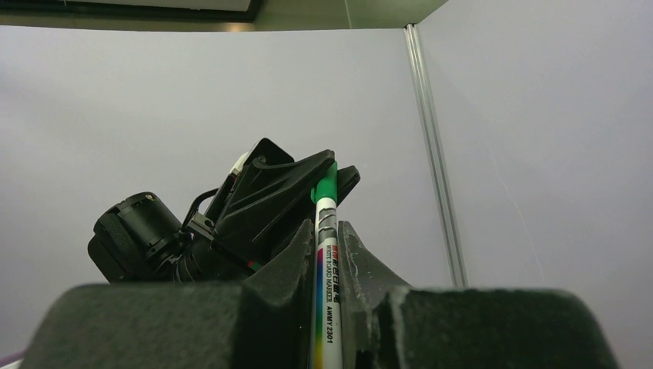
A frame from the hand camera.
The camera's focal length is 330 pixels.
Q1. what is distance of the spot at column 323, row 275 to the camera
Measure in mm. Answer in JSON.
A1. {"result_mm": 109}

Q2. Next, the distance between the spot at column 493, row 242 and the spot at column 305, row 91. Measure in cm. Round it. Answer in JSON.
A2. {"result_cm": 58}

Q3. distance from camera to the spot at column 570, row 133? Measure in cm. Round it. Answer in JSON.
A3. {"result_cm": 61}

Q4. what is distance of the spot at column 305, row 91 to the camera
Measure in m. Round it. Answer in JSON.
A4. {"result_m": 0.78}

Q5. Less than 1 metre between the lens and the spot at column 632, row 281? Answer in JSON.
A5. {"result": true}

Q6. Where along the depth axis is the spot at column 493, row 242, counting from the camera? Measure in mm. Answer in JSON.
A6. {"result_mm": 798}

